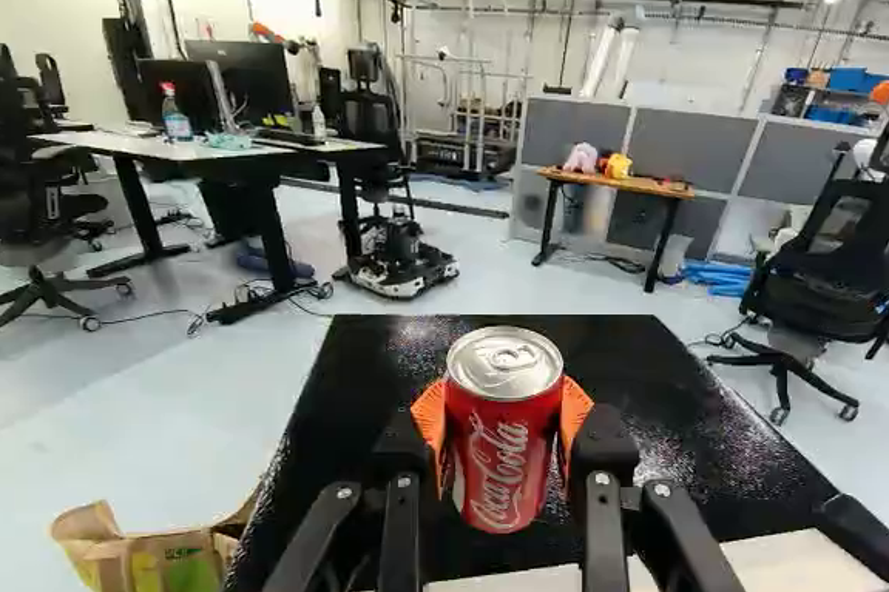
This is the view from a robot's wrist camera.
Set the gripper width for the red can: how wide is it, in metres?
0.044 m

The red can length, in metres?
0.113 m

